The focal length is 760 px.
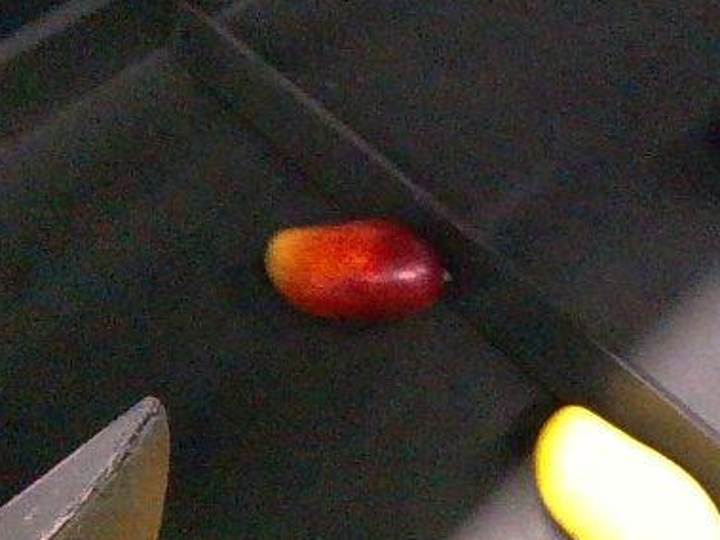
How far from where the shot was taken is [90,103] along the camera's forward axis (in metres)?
0.673

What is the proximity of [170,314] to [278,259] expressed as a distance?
0.091 m

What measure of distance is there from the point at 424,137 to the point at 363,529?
1.011 feet

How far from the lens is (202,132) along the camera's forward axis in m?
0.650

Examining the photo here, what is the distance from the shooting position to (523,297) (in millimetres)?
467

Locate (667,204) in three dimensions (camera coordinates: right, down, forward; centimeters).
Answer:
(22.8, -4.9, 54.4)

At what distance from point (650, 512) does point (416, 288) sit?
0.200 metres

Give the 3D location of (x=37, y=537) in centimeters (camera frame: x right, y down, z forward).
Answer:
(-3.1, 2.6, 7.5)

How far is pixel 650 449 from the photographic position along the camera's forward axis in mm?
420

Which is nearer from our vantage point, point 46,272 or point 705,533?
point 705,533

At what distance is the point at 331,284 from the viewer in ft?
1.651

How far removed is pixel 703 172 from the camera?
55.6 cm

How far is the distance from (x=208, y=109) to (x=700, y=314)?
433 mm

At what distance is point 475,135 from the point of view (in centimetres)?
60.5

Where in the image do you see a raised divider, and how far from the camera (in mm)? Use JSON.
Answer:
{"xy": [510, 301], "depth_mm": 476}

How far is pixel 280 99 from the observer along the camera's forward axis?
590 millimetres

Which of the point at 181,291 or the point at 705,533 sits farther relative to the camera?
the point at 181,291
